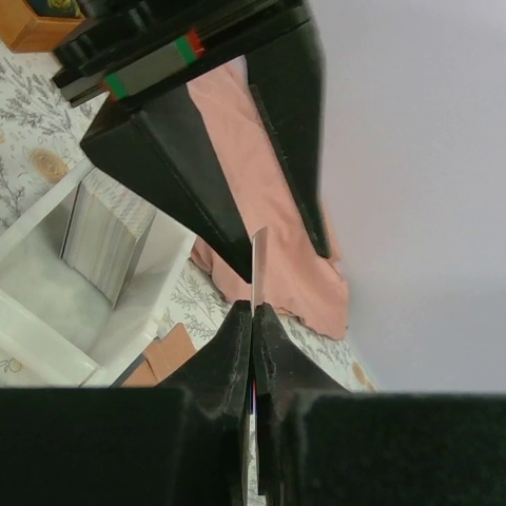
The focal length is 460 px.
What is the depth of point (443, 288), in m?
0.740
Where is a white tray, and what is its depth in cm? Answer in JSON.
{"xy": [0, 299], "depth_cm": 29.0}
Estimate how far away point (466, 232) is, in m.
0.697
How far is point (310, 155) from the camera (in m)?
0.145
